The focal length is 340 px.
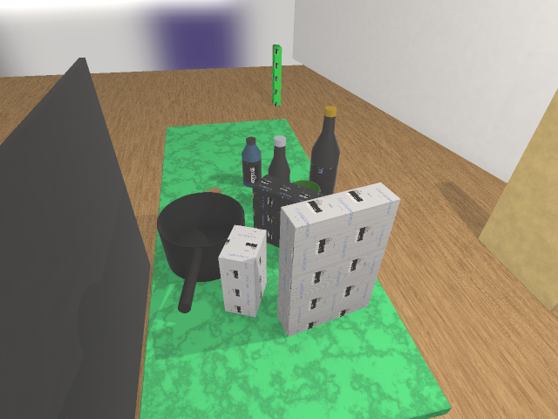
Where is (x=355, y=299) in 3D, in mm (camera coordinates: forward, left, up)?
(695, -158, -186)

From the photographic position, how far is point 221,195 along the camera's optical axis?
85.7cm

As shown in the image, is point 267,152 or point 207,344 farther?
point 267,152

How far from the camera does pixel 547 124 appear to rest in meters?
1.597

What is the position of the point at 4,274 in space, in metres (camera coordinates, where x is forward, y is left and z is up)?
(0.624, 0.509, -0.120)

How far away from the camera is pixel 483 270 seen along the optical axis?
191.5 cm

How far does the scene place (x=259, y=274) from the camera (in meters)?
0.675

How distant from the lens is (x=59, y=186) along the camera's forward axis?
35.05 inches

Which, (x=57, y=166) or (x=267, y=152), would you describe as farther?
(x=267, y=152)

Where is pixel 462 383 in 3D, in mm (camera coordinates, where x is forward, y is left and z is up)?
(1413, -771, -730)

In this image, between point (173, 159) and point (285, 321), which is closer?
point (285, 321)

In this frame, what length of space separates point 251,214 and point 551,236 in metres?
1.567

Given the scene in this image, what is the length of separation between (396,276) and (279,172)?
4.154ft

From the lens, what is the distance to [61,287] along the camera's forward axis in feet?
2.735

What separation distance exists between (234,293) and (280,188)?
26.3 cm

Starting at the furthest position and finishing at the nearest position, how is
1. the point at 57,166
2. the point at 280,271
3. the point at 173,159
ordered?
the point at 173,159 > the point at 57,166 > the point at 280,271

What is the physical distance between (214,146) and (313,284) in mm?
852

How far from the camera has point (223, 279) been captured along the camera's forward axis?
653mm

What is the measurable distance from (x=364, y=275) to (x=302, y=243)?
7.88 inches

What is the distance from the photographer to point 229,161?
47.51 inches

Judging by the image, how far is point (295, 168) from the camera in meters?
1.183

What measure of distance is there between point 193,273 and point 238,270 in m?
0.085

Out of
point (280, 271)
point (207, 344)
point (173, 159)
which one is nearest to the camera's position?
point (280, 271)
